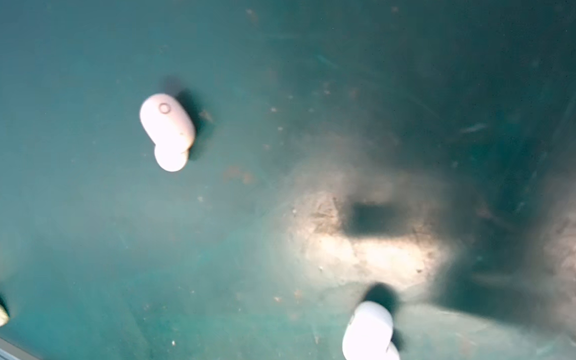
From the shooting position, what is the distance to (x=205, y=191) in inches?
5.71

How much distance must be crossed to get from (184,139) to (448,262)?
100 millimetres

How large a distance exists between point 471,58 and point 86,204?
0.197 m

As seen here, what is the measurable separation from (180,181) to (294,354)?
0.089 meters

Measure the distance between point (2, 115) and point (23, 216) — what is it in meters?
0.069

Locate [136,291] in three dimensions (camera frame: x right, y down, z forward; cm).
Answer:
(-8.9, 6.2, 20.0)

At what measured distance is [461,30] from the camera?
8.4 centimetres

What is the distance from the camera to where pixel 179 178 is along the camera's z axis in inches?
5.92

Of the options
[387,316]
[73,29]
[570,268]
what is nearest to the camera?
[570,268]

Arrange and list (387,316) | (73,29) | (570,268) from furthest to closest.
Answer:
(73,29) > (387,316) > (570,268)

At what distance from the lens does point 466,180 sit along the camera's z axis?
0.308ft

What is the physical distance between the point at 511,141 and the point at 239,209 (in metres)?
0.095

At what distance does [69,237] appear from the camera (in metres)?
0.218

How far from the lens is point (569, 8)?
0.074m

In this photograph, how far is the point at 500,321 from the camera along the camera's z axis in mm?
101

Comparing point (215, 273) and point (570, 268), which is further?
point (215, 273)

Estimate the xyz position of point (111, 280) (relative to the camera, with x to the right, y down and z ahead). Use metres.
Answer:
(-0.109, 0.059, 0.209)

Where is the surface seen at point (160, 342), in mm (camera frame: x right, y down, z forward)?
(-78, 94, 206)

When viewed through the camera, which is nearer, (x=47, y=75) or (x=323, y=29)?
(x=323, y=29)

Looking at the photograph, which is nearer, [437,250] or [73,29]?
[437,250]

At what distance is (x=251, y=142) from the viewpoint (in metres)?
0.126

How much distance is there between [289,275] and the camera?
0.449ft

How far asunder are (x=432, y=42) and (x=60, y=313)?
30.9 cm
